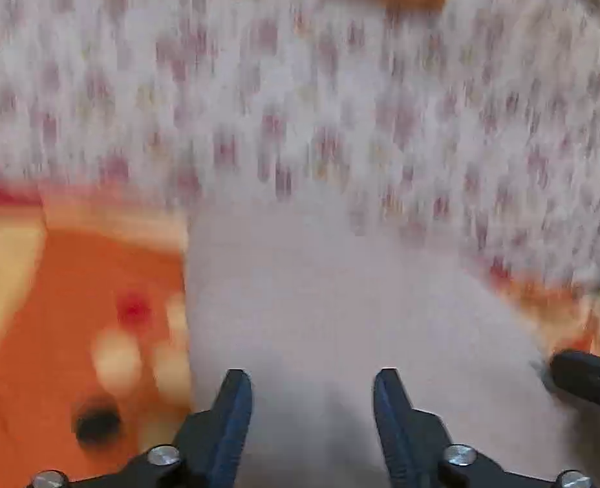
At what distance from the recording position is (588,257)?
0.548m

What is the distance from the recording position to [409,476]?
0.237 feet

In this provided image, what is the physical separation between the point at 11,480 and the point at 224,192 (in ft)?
1.082

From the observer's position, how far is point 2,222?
28.0 centimetres

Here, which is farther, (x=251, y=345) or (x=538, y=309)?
(x=538, y=309)

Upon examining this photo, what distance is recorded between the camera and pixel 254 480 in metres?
0.127

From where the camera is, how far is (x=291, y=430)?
14.7 cm

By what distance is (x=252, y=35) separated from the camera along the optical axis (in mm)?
405

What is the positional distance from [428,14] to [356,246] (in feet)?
1.207

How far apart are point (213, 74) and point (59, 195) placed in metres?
0.204

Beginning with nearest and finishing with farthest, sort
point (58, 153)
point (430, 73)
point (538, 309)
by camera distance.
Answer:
point (58, 153)
point (538, 309)
point (430, 73)

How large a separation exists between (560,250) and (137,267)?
1.919ft

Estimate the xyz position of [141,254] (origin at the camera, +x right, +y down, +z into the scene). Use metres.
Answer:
(-0.134, 0.007, 0.317)

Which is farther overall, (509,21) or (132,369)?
(509,21)

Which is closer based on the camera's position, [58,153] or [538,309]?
[58,153]

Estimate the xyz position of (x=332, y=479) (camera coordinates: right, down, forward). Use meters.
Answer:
(0.011, 0.086, 0.128)

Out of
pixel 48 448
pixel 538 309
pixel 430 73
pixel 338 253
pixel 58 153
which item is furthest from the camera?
pixel 430 73

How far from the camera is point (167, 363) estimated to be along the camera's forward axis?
22.2 centimetres

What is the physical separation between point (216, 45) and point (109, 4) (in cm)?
14.6

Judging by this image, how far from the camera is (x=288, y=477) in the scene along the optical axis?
0.128 metres

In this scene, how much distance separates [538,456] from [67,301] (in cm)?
29.5

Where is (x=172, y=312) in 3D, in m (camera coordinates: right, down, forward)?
(-0.090, 0.047, 0.267)

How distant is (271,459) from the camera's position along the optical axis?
0.443 feet
